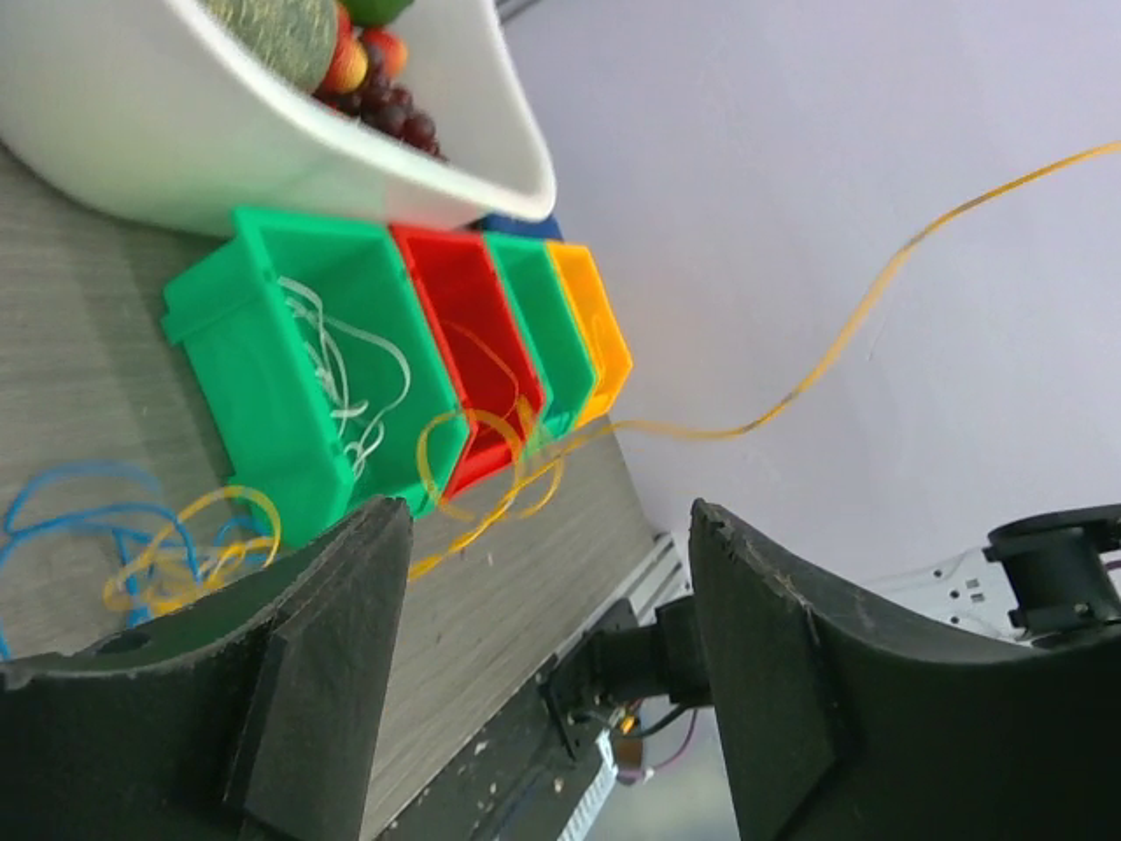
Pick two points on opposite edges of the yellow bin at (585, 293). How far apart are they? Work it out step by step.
Actual span ≈ 17.8 cm
Edge pixels: (580, 246), (607, 410)
Span in pixels = √((607 − 580)² + (410 − 246)²) = 166 px
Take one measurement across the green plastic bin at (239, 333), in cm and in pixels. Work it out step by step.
Actual span ≈ 13.1 cm
Edge pixels: (212, 411), (427, 322)
Span in pixels = √((427 − 212)² + (411 − 322)²) = 233 px
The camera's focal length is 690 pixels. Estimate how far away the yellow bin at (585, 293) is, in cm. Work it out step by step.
Distance from the camera = focal length × actual span ÷ span in pixels = 690 × 17.8 ÷ 166 = 74.0 cm
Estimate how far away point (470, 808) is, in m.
0.434
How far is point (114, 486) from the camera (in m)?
0.307
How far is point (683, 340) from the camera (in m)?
0.863
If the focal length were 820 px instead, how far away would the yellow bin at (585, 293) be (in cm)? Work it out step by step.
Distance from the camera = focal length × actual span ÷ span in pixels = 820 × 17.8 ÷ 166 = 87.9 cm
